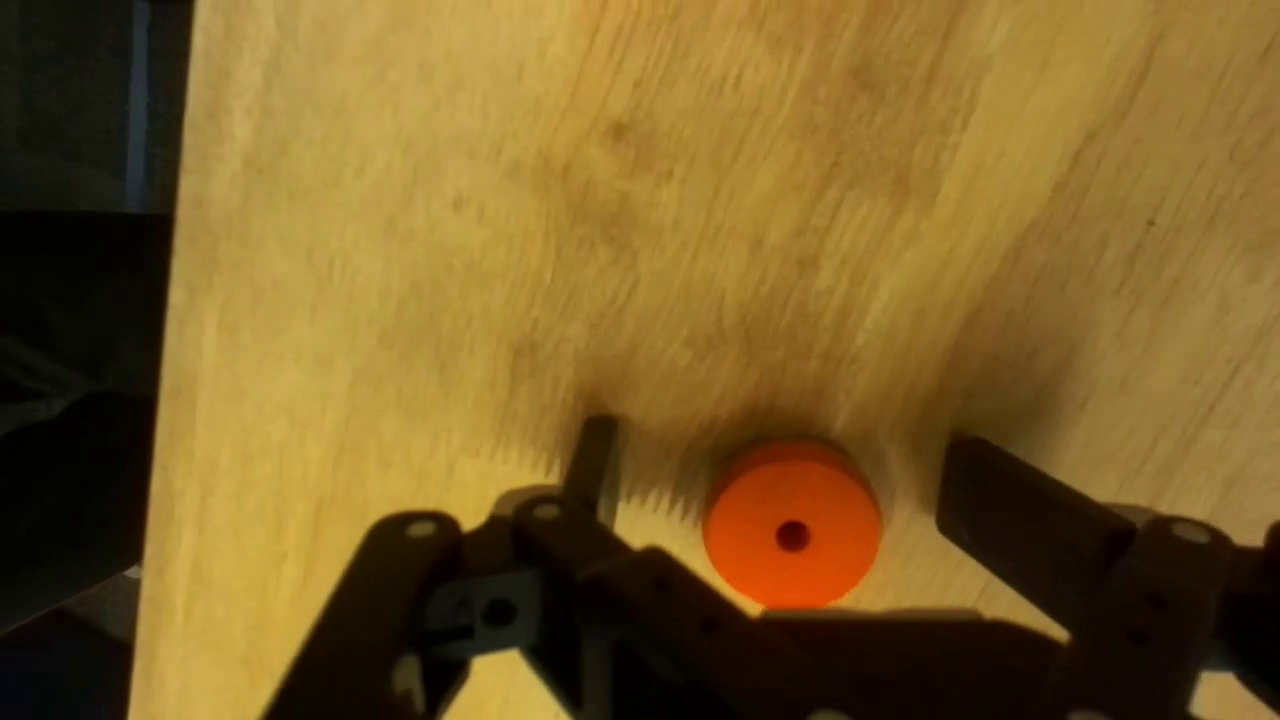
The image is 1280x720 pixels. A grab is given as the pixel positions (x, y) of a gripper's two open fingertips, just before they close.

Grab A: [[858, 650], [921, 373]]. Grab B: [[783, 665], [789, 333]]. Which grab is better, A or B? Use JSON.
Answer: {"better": "B", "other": "slips"}

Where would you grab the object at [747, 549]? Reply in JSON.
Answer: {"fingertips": [[652, 530], [931, 492]]}

